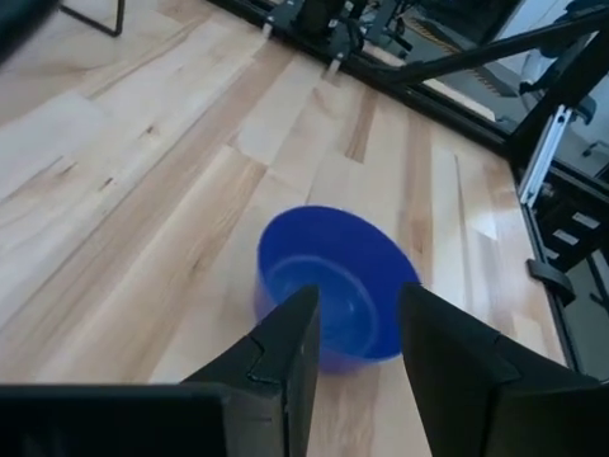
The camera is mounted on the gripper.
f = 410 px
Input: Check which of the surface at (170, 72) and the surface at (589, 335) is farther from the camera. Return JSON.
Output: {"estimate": "surface at (589, 335)"}
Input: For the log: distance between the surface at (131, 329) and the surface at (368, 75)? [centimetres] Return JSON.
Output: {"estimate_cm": 51.3}
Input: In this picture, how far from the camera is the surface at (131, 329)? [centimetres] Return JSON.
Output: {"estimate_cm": 23.9}
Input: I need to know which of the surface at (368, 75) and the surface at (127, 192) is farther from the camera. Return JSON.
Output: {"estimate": "surface at (368, 75)"}
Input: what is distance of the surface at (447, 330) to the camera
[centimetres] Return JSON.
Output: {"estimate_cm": 7.6}
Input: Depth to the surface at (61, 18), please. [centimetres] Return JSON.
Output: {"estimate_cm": 42.3}
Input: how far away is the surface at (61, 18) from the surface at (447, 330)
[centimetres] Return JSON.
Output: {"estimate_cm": 49.7}
